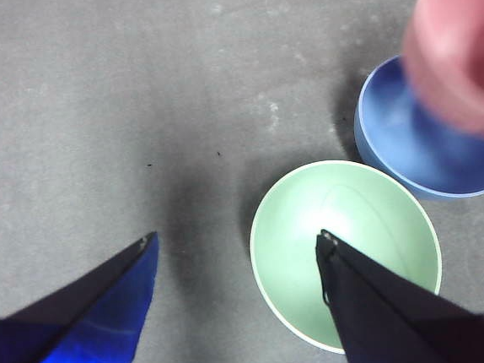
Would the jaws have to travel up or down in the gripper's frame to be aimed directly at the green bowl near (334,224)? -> down
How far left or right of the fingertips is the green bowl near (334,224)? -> right: 9.3 centimeters
